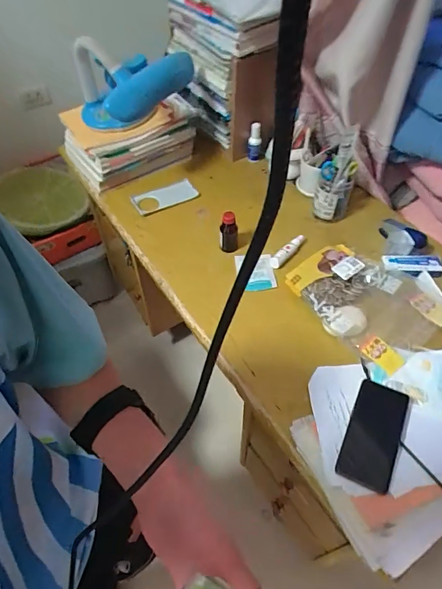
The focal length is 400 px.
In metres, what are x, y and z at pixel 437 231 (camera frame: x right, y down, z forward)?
(0.686, -0.200, 1.261)

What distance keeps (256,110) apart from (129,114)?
369 mm

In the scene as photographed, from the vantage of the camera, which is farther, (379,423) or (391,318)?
(391,318)

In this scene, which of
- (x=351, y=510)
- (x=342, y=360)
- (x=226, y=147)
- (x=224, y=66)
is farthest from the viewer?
(x=226, y=147)

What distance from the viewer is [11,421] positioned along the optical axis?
32.5 cm

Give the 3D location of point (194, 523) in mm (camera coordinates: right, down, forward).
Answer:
(-22, 194, 338)

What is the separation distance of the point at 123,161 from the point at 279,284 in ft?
1.88

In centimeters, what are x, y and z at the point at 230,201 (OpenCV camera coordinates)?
(2.8, -26.3, 112.6)

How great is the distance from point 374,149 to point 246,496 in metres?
1.17

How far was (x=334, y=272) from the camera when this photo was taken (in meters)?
0.84

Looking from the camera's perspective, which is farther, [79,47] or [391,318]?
[79,47]

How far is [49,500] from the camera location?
1.410ft

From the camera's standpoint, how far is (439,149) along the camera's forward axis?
3.348 ft

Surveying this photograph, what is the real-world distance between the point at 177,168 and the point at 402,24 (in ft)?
2.10

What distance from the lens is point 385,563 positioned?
551mm

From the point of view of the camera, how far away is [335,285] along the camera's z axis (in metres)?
0.85

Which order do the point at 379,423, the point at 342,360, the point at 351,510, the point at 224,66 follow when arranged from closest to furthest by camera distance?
the point at 351,510
the point at 379,423
the point at 342,360
the point at 224,66

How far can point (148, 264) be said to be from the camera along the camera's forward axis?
3.093 ft

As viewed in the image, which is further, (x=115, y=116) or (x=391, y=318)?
(x=115, y=116)

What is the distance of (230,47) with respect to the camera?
3.474 ft

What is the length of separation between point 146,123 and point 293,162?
1.409 ft

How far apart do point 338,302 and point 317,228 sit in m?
0.28

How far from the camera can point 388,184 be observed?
1.27 m
